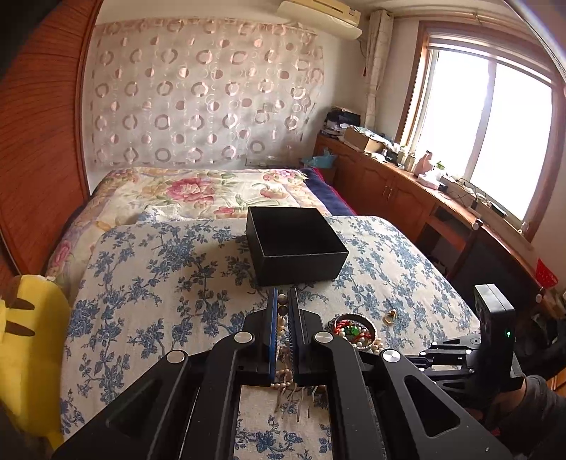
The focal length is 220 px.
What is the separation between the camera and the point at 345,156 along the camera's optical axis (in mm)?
1864

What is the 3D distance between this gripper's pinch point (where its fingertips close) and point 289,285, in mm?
186

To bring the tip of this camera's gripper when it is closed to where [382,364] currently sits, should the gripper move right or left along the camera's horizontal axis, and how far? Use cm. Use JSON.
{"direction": "right", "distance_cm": 3.6}

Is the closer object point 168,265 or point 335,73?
point 168,265

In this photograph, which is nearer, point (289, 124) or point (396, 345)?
point (396, 345)

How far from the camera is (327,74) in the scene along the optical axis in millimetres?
1753

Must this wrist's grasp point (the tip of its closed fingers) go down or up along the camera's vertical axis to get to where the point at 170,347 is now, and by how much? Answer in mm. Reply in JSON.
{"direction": "down", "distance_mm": 84}

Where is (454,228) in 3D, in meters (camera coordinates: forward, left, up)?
(1.034, -1.063, 0.078)

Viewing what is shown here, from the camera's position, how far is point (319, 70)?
170.0 cm

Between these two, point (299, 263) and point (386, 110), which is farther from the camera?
point (386, 110)

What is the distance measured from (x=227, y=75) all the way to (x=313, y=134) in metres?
1.11

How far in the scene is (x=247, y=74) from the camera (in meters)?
1.54

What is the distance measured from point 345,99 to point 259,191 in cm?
172.7

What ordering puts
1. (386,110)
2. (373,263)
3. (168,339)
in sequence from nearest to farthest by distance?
(168,339) < (373,263) < (386,110)

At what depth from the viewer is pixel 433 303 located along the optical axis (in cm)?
32.7

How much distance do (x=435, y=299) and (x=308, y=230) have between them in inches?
11.47

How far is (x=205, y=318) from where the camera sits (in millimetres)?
242

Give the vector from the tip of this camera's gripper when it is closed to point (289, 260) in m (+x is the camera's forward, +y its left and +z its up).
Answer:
(0.151, -0.009, 0.009)

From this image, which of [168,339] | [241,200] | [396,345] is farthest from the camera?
[241,200]

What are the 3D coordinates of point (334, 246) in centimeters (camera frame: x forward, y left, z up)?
(34.1, -8.3, -0.9)

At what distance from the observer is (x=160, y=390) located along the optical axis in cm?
4.8

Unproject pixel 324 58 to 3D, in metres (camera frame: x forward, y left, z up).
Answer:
(1.621, -0.432, 1.882)

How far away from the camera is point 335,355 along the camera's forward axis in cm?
6.9

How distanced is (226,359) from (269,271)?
218mm

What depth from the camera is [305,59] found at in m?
1.58

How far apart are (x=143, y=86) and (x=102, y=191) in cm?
115.6

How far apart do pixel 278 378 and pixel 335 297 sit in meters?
0.15
